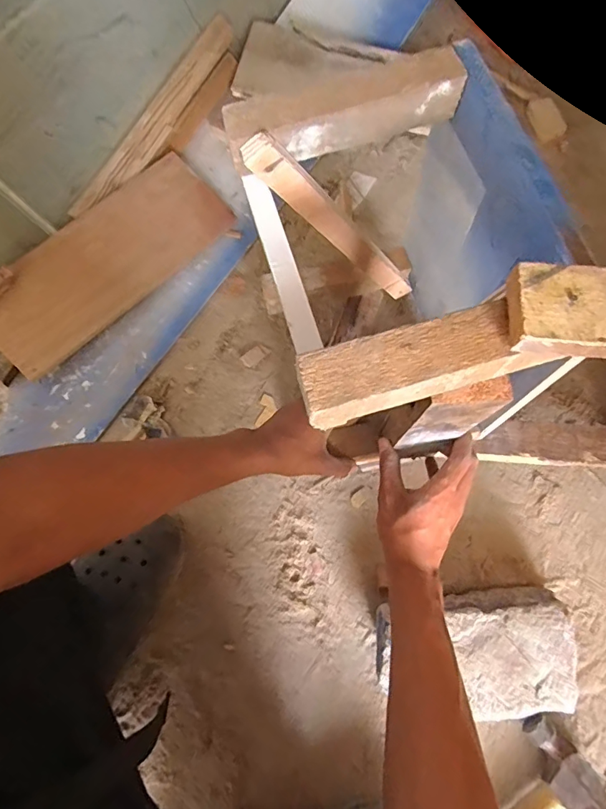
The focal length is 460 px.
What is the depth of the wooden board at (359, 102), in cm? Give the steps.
Opposite edges: (228, 142), (467, 76)
Real size ≈ 21.0 cm
Size in pixels = √((467 − 228)² + (142 − 76)²) = 248 px
Distance = focal length × real size ÷ size in pixels = 460 × 21.0 ÷ 248 = 39.0 cm
